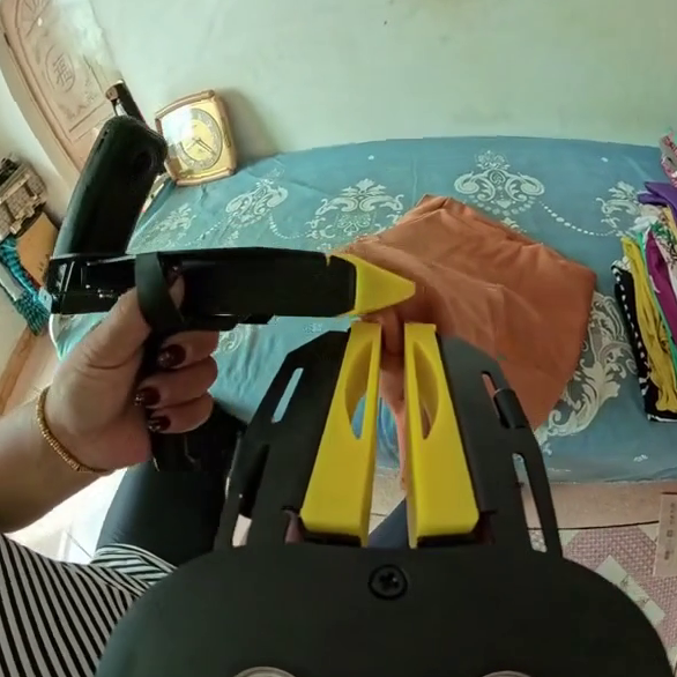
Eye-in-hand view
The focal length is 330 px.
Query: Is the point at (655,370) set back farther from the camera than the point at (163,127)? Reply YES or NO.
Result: NO
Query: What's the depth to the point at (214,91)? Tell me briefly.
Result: Roughly 116 centimeters from the viewpoint.
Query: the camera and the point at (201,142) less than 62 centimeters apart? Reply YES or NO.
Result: NO
